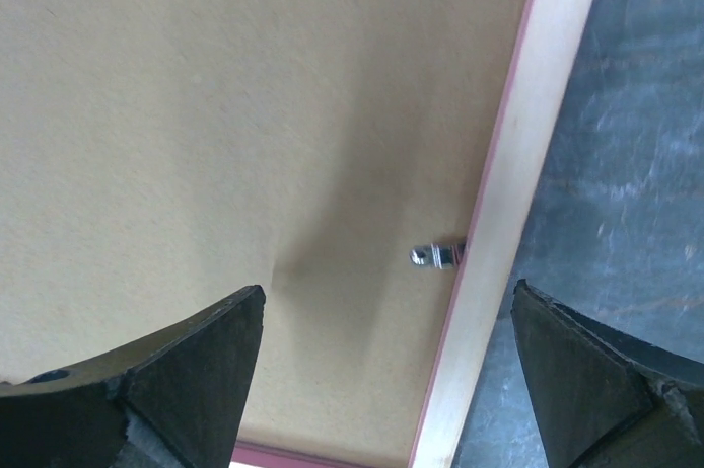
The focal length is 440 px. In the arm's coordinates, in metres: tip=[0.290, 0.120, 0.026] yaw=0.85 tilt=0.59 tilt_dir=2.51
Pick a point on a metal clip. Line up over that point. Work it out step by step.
Metal clip: pixel (442, 257)
Spot straight below the gripper: (390, 275)
Error right in the image: about 0.020 m
Error up in the image: about 0.008 m
Image right, in the arm's axes = (cos(yaw), sin(yaw)) = (cos(0.85), sin(0.85)) = (0.660, 0.751)
Image up, in the arm's axes = (-sin(yaw), cos(yaw)) = (-0.751, 0.660)
Move = error right * image right + error up * image up = 0.020 * (0.660, 0.751) + 0.008 * (-0.751, 0.660) = (0.007, 0.020) m
New position = tip + move = (0.290, 0.120) + (0.007, 0.020) = (0.297, 0.140) m
Distance to move = sqrt(0.007^2 + 0.020^2) = 0.021 m
Lined up before the move (within 0.02 m)? 0.021 >= 0.02, so no
